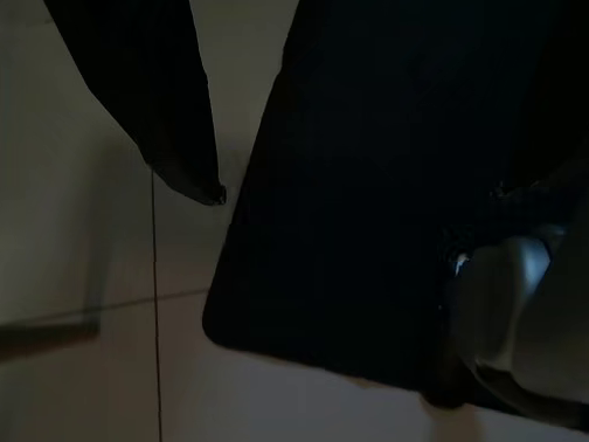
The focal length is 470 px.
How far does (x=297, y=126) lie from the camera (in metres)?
0.65

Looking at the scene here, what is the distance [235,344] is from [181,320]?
0.07 metres

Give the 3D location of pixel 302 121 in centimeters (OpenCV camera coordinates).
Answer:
(1.1, -13.6, 65.3)

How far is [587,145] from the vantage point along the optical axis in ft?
0.27

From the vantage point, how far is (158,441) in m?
0.57

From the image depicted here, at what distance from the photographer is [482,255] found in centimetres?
32.9

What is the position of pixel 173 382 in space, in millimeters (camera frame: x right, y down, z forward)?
(-145, 196, 574)

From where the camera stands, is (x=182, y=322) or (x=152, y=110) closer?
(x=152, y=110)

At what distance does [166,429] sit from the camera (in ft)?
1.85

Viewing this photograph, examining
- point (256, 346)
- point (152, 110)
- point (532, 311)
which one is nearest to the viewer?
point (152, 110)

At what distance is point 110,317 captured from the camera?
0.59 m

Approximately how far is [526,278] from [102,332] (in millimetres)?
497

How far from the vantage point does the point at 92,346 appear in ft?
1.89

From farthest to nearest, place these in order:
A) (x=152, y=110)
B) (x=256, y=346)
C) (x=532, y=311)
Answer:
(x=256, y=346)
(x=532, y=311)
(x=152, y=110)

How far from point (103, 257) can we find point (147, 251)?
56 millimetres

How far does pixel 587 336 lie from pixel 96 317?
0.56 meters

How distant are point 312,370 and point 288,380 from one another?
32 mm

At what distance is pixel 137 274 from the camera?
61.7 cm

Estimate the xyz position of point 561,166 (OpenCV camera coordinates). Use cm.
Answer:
(5.4, -1.1, 9.2)

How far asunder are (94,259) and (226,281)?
174 millimetres

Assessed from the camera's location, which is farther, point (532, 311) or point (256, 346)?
point (256, 346)

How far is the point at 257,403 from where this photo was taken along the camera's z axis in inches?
22.13
